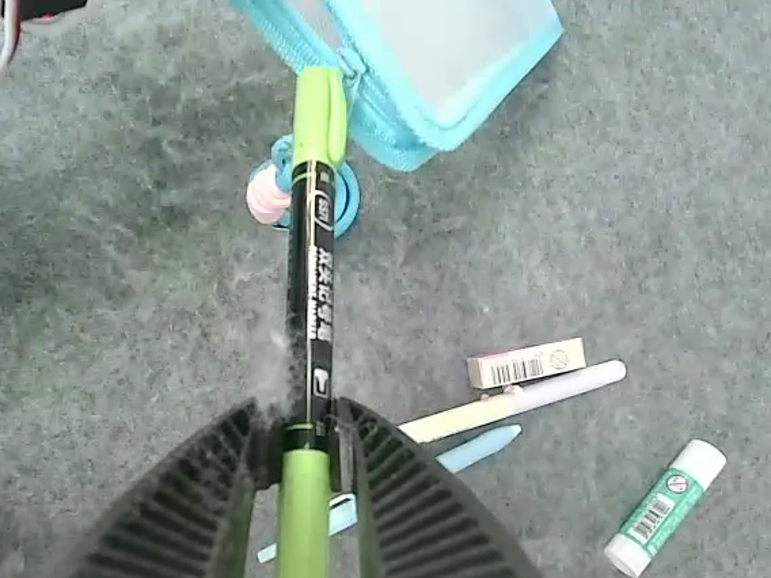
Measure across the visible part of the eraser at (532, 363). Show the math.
Physical span ≈ 6.3 cm
Opposite edges: (469, 375), (583, 354)
Span in the image = √((583 - 469)² + (375 - 354)²) = 116 px
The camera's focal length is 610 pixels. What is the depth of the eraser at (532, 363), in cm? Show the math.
Depth = focal length × physical span / span in the image = 610 × 6.3 / 116 = 33.1 cm
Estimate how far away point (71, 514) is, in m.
0.268
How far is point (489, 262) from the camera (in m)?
0.324
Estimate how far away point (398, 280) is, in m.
0.311
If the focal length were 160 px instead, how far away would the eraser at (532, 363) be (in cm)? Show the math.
Depth = focal length × physical span / span in the image = 160 × 6.3 / 116 = 8.7 cm
